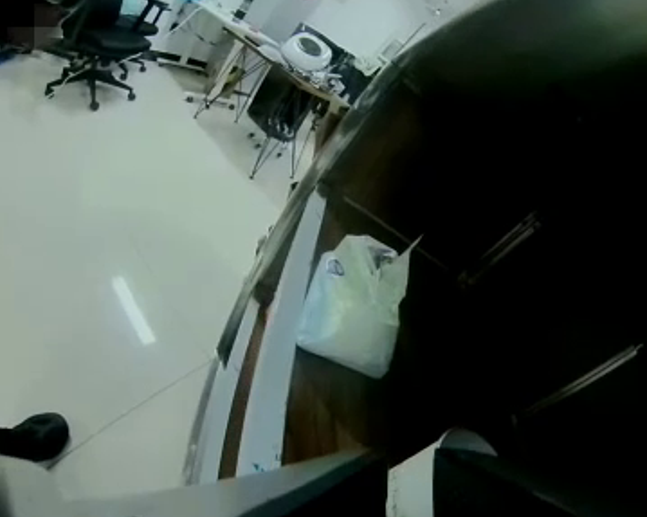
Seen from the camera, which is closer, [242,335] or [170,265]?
[242,335]

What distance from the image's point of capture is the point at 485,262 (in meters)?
0.54

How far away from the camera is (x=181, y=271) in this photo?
1191mm

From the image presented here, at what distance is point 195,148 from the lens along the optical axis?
1.93 meters

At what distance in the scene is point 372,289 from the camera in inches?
8.89

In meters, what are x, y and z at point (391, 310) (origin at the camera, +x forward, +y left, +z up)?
(0.212, -0.054, -0.042)

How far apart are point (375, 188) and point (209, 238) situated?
1.12m

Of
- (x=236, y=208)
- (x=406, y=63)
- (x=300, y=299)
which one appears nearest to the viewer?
(x=300, y=299)

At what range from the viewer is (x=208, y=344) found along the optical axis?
1.00m

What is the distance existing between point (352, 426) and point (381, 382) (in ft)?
0.20

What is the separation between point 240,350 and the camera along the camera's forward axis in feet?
1.80

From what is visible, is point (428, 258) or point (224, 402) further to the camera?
point (428, 258)

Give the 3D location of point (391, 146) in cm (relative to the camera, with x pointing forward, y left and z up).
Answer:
(46.2, -11.0, 19.9)

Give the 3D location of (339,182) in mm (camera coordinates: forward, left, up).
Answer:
(508, -26, 139)

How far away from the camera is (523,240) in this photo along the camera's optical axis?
0.48m

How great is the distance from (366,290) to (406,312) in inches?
6.19

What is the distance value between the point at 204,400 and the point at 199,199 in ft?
3.87

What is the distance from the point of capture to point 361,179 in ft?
1.64

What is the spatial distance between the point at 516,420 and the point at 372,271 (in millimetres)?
327

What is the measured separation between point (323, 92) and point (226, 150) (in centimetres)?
84.1

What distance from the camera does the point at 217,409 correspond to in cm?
47.0

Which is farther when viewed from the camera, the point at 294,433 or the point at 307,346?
the point at 307,346

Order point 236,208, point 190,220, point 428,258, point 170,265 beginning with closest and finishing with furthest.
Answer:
point 428,258, point 170,265, point 190,220, point 236,208
